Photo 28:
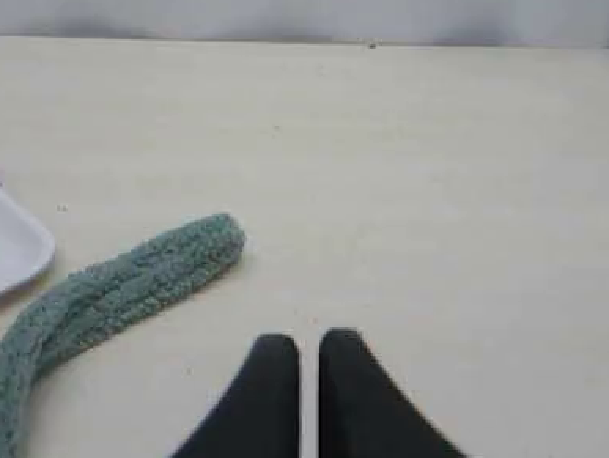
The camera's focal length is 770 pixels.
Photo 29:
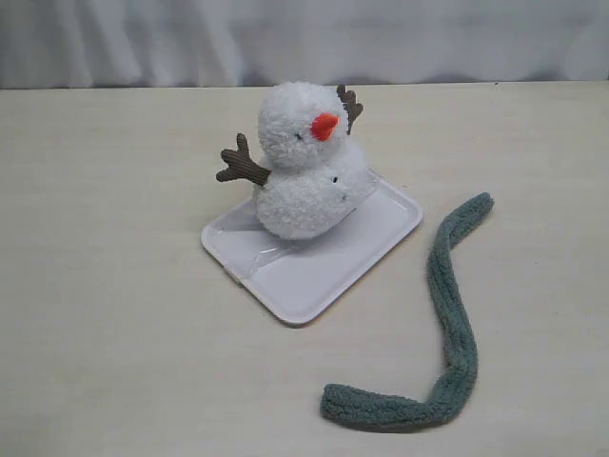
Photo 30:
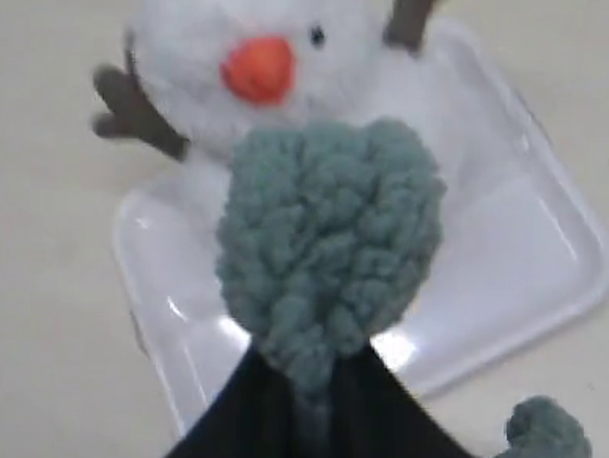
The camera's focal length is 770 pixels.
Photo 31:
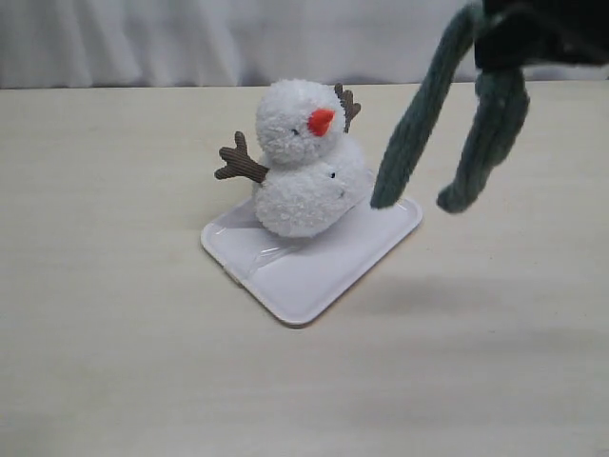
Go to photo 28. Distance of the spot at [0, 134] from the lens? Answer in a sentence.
Looking through the camera, the spot at [0, 134] is about 54.6 centimetres away.
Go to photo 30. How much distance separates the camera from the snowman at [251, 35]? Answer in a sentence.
The snowman at [251, 35] is at a depth of 32.4 centimetres.
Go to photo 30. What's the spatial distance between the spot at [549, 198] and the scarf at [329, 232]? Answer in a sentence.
Between the spot at [549, 198] and the scarf at [329, 232], the distance is 36.9 centimetres.
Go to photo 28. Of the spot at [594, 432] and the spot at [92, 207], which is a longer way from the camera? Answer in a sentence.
When the spot at [594, 432] and the spot at [92, 207] are compared by camera distance, the farther is the spot at [92, 207].
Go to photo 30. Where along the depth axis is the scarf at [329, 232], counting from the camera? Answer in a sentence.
The scarf at [329, 232] lies at roughly 10.6 centimetres from the camera.
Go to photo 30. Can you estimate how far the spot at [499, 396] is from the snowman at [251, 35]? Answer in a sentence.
The estimated distance from the spot at [499, 396] to the snowman at [251, 35] is 23.6 centimetres.
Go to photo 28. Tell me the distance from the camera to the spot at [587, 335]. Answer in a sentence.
The image puts the spot at [587, 335] at a depth of 41.1 centimetres.
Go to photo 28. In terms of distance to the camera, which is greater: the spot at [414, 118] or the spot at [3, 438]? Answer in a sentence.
Of the spot at [414, 118] and the spot at [3, 438], the camera is farther from the spot at [414, 118].
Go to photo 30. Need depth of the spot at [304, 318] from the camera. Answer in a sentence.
The image puts the spot at [304, 318] at a depth of 10.4 centimetres.
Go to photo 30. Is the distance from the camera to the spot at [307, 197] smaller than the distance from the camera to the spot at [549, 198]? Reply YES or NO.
YES
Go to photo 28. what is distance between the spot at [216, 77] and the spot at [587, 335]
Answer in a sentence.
A string stretched from the spot at [216, 77] to the spot at [587, 335] would measure 36.8 centimetres.
